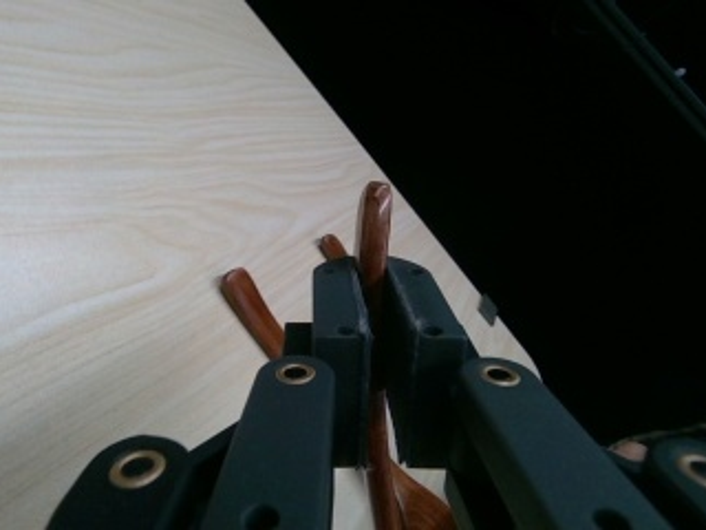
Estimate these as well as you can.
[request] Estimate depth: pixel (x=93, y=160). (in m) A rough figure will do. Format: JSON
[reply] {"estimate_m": 0.19}
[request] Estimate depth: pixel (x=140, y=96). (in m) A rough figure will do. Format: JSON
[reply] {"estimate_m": 0.25}
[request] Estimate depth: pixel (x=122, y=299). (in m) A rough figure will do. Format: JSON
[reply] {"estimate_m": 0.16}
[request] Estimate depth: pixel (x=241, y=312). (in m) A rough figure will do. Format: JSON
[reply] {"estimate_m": 0.20}
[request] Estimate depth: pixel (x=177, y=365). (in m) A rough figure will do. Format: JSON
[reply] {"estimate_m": 0.16}
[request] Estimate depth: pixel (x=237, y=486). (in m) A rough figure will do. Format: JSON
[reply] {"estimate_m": 0.05}
